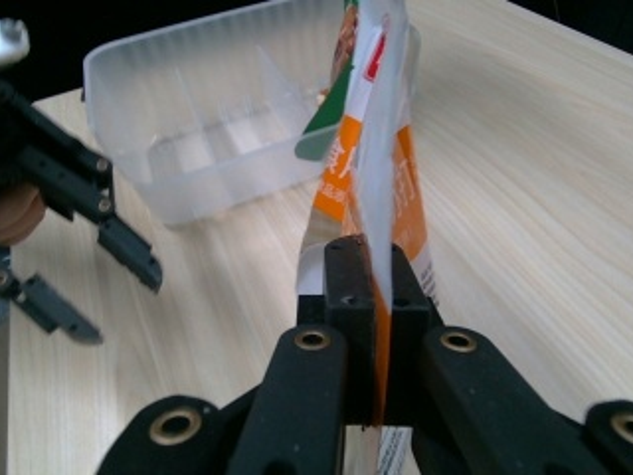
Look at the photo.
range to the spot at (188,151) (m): 0.395
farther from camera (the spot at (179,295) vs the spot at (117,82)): spot at (117,82)
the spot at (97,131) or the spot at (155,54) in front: spot at (97,131)
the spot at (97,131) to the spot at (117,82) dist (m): 0.100
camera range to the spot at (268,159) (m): 0.311
